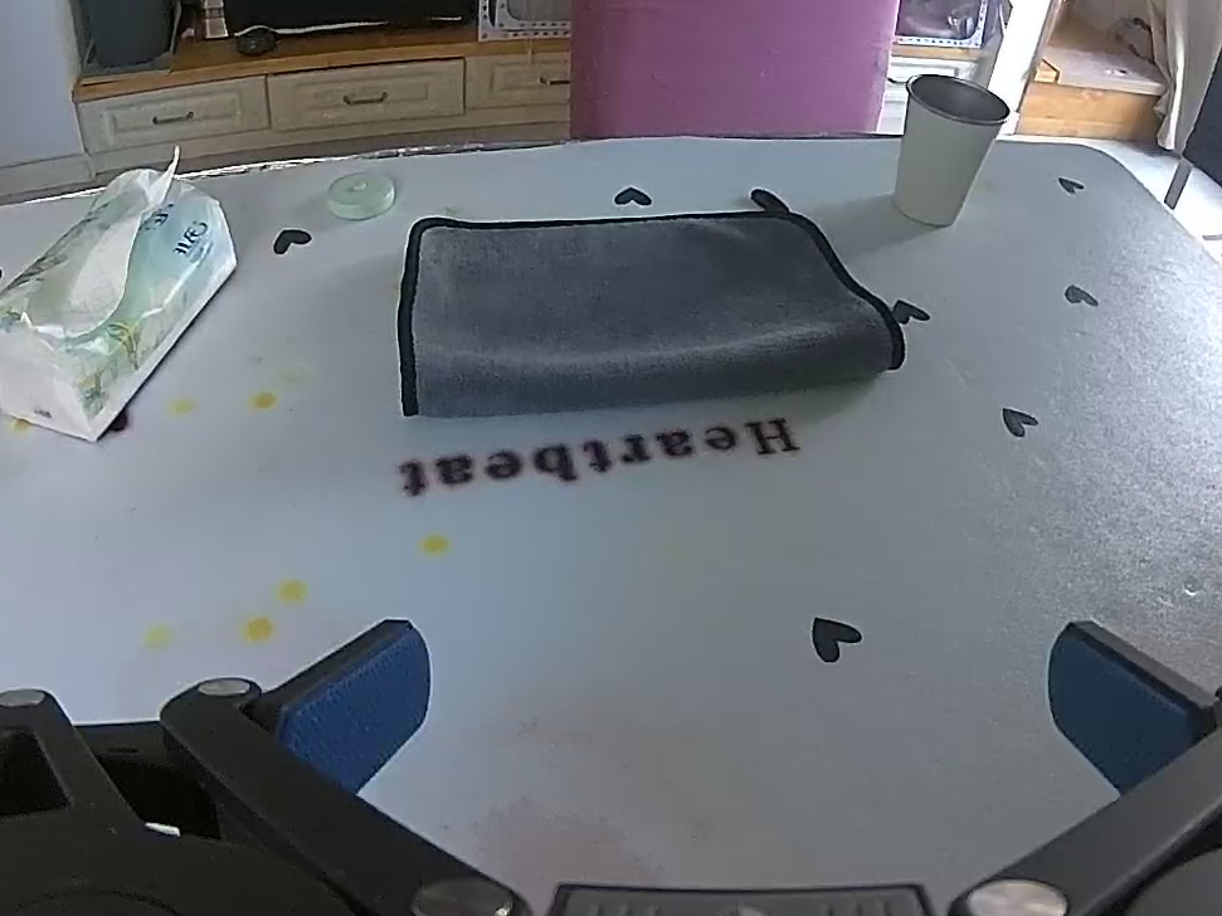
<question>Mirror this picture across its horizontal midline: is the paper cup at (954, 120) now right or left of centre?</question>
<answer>right</answer>
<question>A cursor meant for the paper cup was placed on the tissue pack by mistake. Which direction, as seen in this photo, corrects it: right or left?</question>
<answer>right</answer>
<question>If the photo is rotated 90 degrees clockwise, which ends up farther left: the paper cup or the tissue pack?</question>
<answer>the tissue pack</answer>
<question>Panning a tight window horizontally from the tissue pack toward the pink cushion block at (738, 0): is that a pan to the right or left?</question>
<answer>right</answer>
